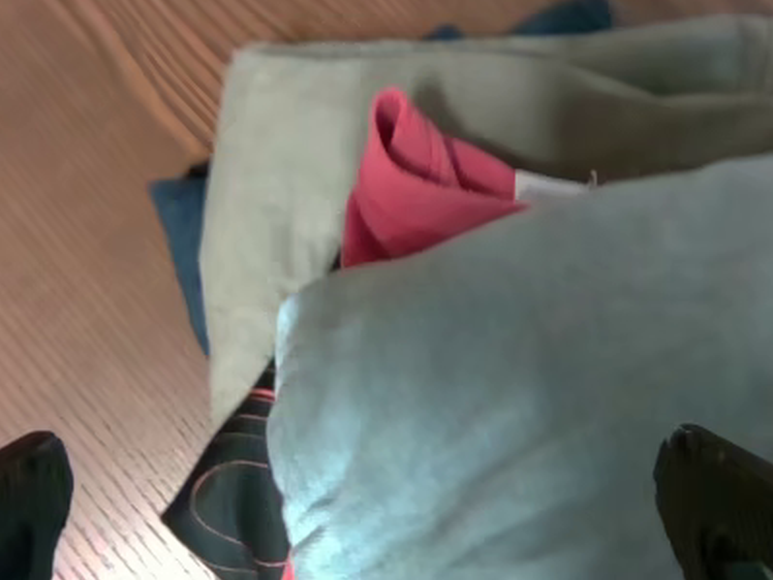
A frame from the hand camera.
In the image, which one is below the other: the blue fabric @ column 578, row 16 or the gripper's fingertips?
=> the gripper's fingertips
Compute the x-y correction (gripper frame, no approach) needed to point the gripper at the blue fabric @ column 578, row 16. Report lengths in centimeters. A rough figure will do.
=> 11cm right / 3cm up
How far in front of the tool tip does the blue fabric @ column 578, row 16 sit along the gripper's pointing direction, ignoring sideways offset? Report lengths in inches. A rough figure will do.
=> 11in
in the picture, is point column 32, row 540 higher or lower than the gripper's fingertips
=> lower
